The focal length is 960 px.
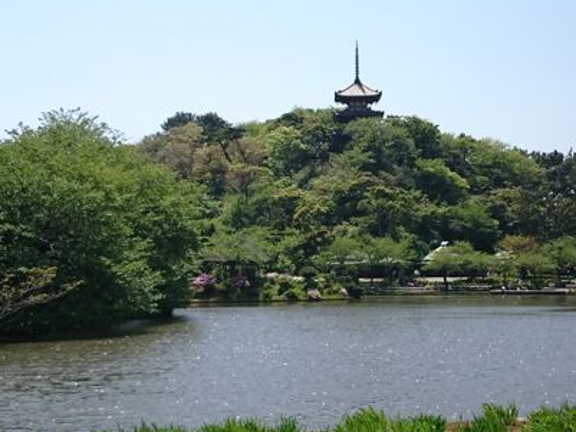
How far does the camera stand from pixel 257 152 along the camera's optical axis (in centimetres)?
7997

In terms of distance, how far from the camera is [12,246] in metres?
32.0

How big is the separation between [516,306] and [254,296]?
49.8ft

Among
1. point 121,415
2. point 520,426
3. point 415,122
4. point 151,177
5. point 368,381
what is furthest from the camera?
point 415,122

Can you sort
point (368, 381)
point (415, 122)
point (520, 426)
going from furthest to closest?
point (415, 122) → point (368, 381) → point (520, 426)

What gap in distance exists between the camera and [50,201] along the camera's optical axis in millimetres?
33417

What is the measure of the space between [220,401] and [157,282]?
19958 millimetres

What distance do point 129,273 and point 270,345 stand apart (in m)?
7.78

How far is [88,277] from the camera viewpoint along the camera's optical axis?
112ft

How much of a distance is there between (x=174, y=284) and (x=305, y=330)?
934 cm

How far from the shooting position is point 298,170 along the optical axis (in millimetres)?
79343

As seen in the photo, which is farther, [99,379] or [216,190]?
[216,190]

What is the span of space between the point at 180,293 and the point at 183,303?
246 cm

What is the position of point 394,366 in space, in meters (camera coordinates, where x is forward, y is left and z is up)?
(23.68, -2.63, -3.74)

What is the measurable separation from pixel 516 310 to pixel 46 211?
23000 millimetres

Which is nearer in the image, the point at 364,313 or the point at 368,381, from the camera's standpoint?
the point at 368,381

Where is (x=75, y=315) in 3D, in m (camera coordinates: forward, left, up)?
(33.95, 7.24, -3.41)

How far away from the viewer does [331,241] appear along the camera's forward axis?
2406 inches

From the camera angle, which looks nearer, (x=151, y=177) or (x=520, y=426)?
(x=520, y=426)

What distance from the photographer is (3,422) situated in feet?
54.8

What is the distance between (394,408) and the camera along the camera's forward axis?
17.1 metres

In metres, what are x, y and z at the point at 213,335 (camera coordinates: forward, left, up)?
(33.93, 2.57, -4.16)

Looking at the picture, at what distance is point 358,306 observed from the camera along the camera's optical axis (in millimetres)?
50997
